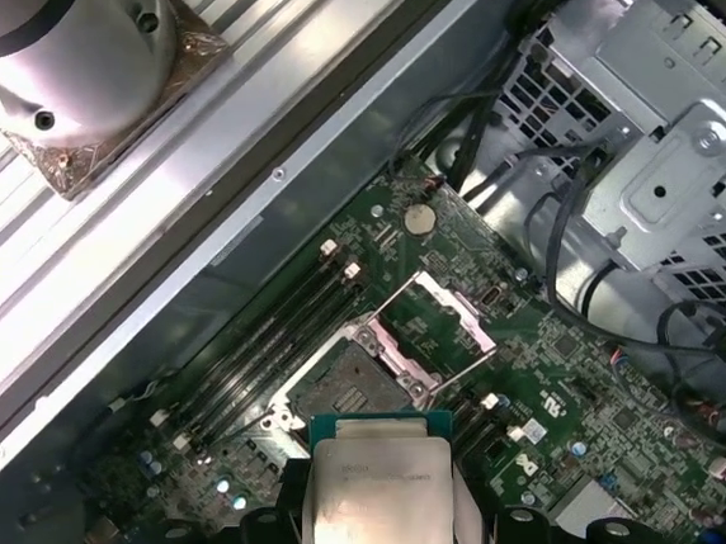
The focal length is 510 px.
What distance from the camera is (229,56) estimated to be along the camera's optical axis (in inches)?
14.33

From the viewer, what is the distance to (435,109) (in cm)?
32.7

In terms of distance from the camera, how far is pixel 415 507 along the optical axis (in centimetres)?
15.1

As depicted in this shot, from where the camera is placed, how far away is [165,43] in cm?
33.9

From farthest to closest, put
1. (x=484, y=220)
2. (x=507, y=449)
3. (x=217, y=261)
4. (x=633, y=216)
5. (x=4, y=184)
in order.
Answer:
(x=4, y=184)
(x=484, y=220)
(x=507, y=449)
(x=633, y=216)
(x=217, y=261)

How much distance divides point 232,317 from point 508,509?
0.24 metres

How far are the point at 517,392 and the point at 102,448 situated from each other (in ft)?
0.85

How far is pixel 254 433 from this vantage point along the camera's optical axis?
31.5 centimetres

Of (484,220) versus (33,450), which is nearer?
(33,450)

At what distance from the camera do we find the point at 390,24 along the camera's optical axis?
183 mm

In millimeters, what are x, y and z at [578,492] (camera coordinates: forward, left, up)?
(303, -131, -135)

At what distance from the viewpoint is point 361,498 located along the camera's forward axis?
0.15 meters

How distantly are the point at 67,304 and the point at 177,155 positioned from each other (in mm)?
130

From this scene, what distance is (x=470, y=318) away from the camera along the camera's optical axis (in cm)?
31.3

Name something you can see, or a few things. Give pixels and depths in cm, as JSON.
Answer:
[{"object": "cover", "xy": [443, 321], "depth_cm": 32.2}]

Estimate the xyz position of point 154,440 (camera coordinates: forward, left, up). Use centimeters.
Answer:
(31.5, 13.3, -10.8)

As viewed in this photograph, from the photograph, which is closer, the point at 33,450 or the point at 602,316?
the point at 33,450

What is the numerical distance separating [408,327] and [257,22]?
0.807 feet
